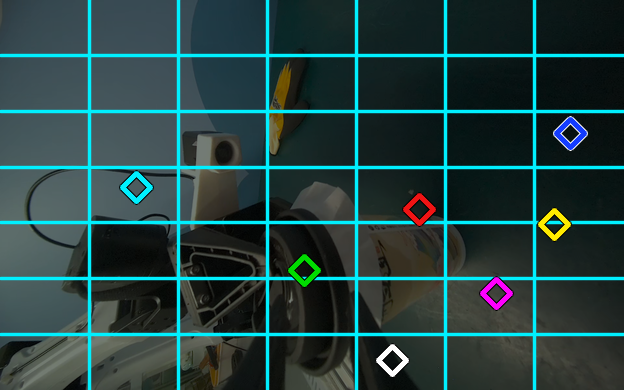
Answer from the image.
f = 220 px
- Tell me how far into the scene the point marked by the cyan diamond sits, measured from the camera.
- 571 mm
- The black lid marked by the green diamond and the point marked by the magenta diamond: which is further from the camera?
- the point marked by the magenta diamond
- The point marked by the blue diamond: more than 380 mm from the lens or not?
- no
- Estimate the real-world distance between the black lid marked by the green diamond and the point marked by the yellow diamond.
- 198 mm
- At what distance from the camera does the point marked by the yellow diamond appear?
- 167 mm
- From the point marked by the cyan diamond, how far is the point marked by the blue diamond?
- 767 mm
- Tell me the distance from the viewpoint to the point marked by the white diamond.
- 62 mm
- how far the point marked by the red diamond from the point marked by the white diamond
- 220 mm
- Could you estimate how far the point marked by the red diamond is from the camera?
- 255 mm
